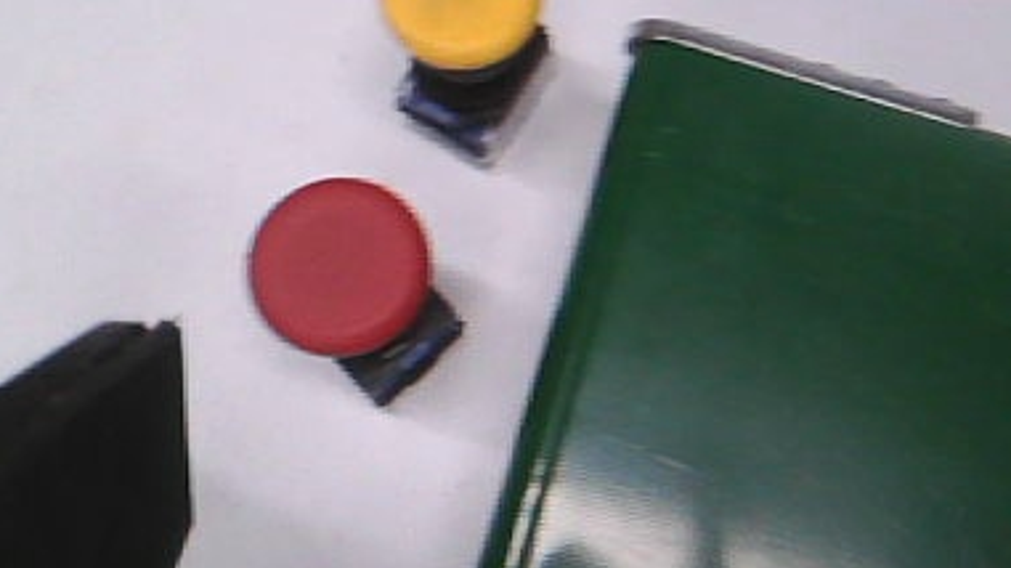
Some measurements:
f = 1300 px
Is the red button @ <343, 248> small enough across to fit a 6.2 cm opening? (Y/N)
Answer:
Y
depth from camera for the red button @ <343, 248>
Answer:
27.4 cm
